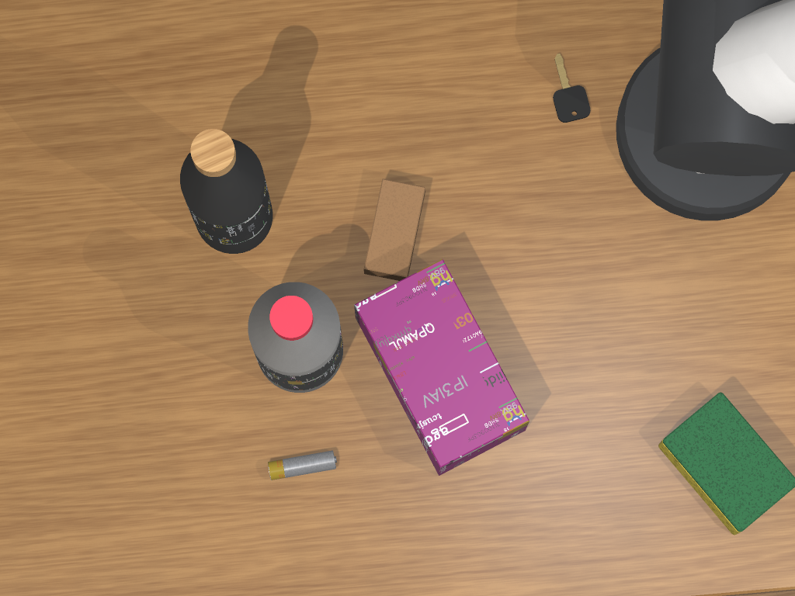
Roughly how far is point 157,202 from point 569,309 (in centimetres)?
32.6

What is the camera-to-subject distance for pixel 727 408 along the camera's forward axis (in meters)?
1.93

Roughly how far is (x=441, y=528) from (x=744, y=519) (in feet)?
0.74

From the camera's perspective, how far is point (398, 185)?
6.460 feet

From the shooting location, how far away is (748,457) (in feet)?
6.30

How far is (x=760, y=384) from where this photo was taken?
6.459 ft

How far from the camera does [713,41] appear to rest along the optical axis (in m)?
1.79

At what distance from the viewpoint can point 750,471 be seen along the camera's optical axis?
191.9 cm

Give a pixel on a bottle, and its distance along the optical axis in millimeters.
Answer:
(296, 337), 1809 millimeters

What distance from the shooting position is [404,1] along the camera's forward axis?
2.02 metres

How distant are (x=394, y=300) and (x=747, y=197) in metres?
0.28

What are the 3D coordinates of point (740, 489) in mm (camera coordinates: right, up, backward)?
(253, -141, -1916)

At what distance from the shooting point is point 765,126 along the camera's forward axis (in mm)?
1778

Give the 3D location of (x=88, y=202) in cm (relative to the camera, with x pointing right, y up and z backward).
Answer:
(-23.8, 7.4, -199.1)

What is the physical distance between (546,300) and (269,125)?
252 millimetres

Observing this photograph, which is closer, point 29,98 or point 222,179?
point 222,179

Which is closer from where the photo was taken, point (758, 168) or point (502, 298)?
point (758, 168)
